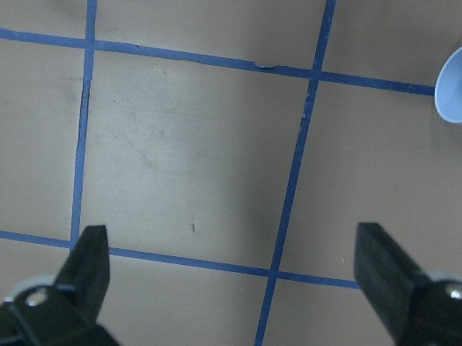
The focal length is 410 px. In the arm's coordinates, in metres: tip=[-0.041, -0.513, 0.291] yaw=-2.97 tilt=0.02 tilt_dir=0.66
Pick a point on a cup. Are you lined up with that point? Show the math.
Cup: at (455, 88)
Spot straight below the gripper: (223, 111)
Error right in the picture: about 0.237 m
Error up in the picture: about 0.022 m
Picture right, in the arm's axes = (cos(yaw), sin(yaw)) = (cos(-2.97), sin(-2.97)) = (-0.985, -0.171)
Picture up, in the arm's axes = (-sin(yaw), cos(yaw)) = (0.171, -0.985)
Move = error right * picture right + error up * picture up = 0.237 * (-0.985, -0.171) + 0.022 * (0.171, -0.985) = (-0.230, -0.062) m
New position = tip + move = (-0.041, -0.513) + (-0.230, -0.062) = (-0.271, -0.575) m
Length of the move = sqrt((-0.230)^2 + (-0.062)^2) = 0.238 m
Lined up (within 0.02 m)? 0.238 >= 0.02, so no
